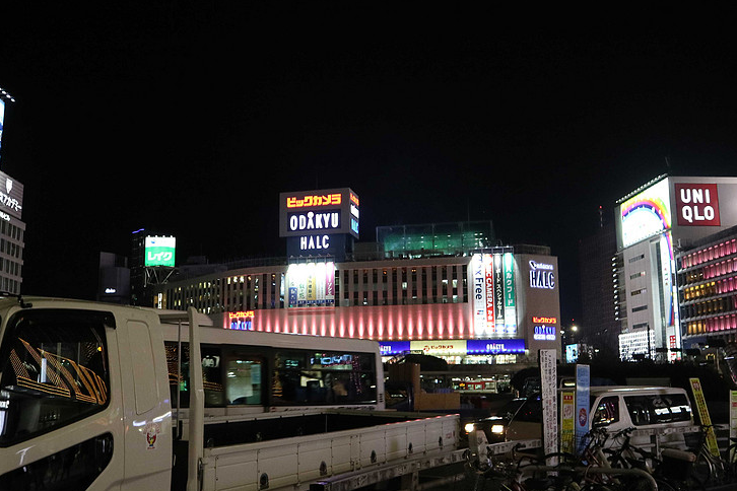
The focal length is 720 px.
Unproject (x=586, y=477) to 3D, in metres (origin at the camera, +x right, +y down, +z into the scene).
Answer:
(2.36, 2.54, 8.10)

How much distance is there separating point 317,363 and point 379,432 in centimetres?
1017

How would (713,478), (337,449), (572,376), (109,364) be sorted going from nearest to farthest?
(109,364) < (337,449) < (713,478) < (572,376)

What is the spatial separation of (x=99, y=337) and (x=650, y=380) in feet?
81.8

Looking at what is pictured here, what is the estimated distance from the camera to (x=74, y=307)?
4933mm

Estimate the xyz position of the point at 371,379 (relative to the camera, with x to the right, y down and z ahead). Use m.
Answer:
(0.05, 3.78, 20.27)

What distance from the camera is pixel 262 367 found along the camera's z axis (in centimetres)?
1604

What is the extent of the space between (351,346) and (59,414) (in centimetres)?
1511

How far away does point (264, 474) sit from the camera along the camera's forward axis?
600cm

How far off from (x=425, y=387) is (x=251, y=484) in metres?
57.1

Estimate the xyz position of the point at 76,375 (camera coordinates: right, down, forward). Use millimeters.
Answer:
(-2001, 896, 4784)

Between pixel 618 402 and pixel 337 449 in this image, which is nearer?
pixel 337 449

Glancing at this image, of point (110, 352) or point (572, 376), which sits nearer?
point (110, 352)

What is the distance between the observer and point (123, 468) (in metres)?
4.85

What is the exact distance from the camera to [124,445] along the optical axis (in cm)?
490

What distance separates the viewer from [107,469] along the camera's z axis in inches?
186

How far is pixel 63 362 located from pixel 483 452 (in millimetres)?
5333

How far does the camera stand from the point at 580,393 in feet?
38.8

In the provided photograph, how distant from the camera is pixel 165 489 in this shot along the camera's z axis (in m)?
5.28

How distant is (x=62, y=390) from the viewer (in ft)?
15.2

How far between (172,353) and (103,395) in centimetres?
954

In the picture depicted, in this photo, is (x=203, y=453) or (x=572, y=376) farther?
(x=572, y=376)

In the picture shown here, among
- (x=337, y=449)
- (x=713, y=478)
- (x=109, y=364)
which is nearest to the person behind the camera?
(x=109, y=364)
